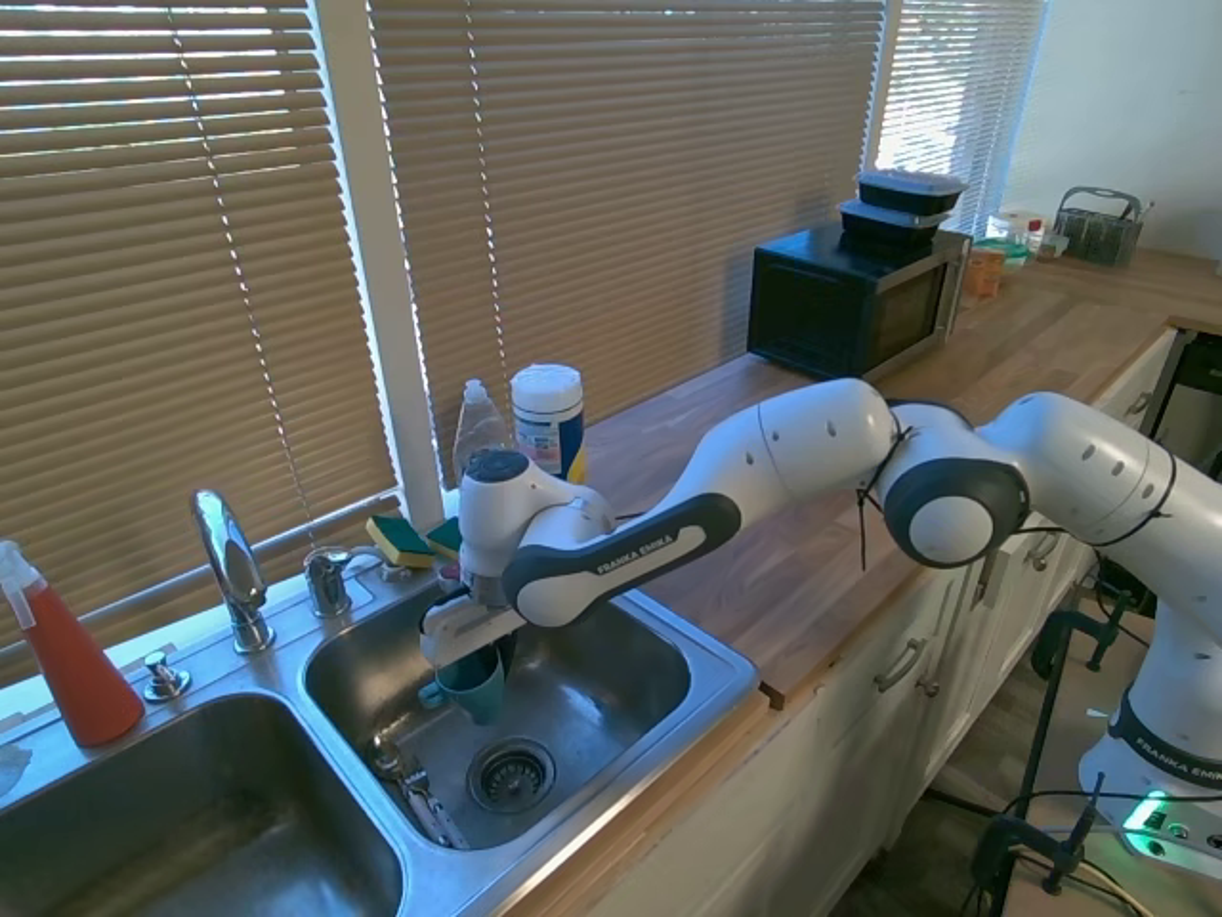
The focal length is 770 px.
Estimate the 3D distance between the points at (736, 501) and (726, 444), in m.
0.057
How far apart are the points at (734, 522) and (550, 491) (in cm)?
21.5
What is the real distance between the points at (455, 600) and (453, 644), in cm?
5.6
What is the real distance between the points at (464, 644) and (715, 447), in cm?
40.7
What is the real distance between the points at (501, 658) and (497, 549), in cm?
21.7
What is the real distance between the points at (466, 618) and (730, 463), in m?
0.381
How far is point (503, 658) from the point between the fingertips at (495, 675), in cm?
4.2
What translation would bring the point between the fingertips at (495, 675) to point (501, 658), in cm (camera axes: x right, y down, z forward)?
1.2, -3.1, -2.9
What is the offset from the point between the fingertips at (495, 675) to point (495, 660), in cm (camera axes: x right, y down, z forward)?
0.5, -3.0, -3.5
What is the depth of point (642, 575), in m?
0.758
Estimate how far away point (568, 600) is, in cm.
76.9
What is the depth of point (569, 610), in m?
0.775
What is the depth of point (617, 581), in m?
0.764
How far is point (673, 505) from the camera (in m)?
0.739
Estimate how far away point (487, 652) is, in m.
0.981
